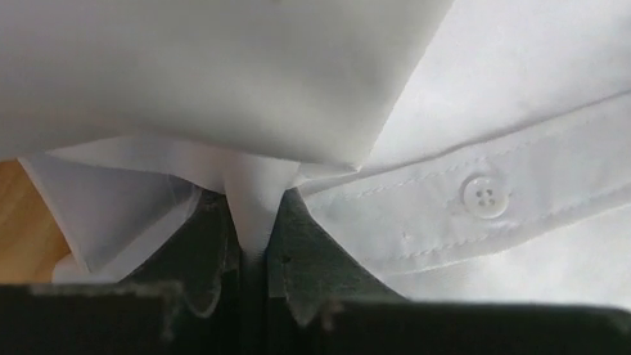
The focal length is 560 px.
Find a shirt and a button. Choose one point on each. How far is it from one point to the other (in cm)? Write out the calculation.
Shirt: at (361, 1), depth: about 13.7 cm
Button: at (483, 191), depth: about 15.3 cm
Offset across the image: about 6.1 cm
Depth offset = 15.3 - 13.7 = 1.6 cm
Straight-line distance = sqrt(offset across the image^2 + depth offset^2) = sqrt(6.1^2 + 1.6^2) = 6.3 cm
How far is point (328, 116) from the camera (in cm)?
14.5
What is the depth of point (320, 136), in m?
0.144
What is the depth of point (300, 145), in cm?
14.2
